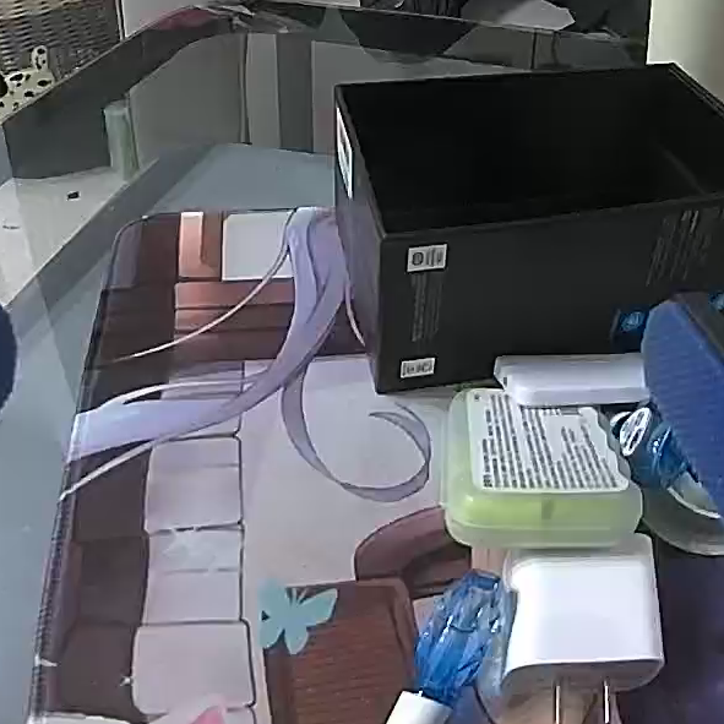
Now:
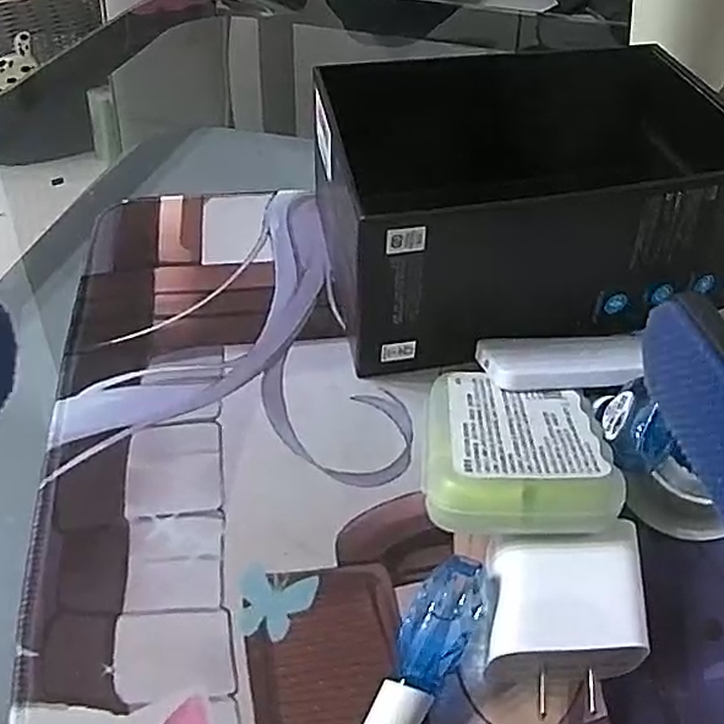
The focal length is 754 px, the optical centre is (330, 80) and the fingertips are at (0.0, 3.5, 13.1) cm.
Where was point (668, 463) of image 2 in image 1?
[683, 478]
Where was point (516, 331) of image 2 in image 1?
[534, 348]
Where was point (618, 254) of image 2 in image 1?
[634, 272]
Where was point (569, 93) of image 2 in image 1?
[586, 112]
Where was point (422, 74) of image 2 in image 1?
[440, 92]
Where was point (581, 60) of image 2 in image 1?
[598, 79]
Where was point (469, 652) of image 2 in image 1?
[486, 664]
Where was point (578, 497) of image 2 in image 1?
[595, 512]
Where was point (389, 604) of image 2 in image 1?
[407, 617]
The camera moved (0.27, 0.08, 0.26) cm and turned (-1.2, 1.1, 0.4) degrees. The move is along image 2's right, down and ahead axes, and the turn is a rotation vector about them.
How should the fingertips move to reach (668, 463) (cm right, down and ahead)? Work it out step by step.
In image 1: (683, 478)
Lens distortion: too large to triangulate
Depth ≈ 19.8 cm
Right of the camera ≈ 10.6 cm
Down from the camera ≈ 12.1 cm
From the fingertips = (right, down, depth) − fingertips = (10.6, 12.1, 19.8) − (0.0, 3.5, 13.1) = (10.6, 8.6, 6.7) cm
Would the fingertips close on that exact spot? no
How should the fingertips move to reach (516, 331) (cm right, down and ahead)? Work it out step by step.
In image 1: (534, 348)
Lens distortion: too large to triangulate
Depth ≈ 26.2 cm
Right of the camera ≈ 6.9 cm
Down from the camera ≈ 9.3 cm
From the fingertips = (right, down, depth) − fingertips = (6.9, 9.3, 26.2) − (0.0, 3.5, 13.1) = (6.9, 5.8, 13.1) cm
Would the fingertips close on that exact spot? no
